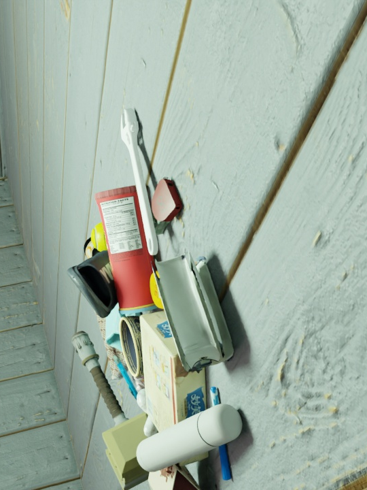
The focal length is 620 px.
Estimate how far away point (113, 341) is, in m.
1.398
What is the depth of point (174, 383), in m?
1.007
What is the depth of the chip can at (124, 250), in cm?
109.1
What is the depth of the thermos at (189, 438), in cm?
91.5
